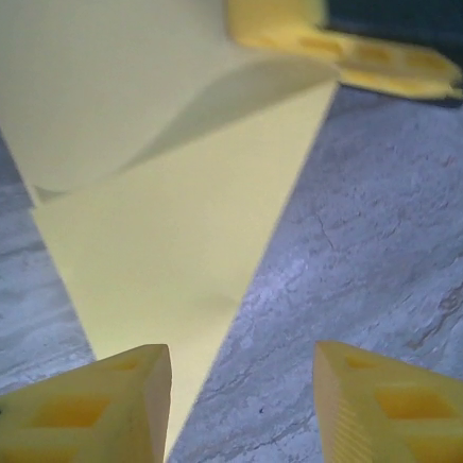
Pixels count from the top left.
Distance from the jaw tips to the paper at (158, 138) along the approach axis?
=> 6.9 cm from the fingertips.
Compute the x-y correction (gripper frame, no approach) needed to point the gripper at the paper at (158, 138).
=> Move 2.7 cm to the left and 3.2 cm up.
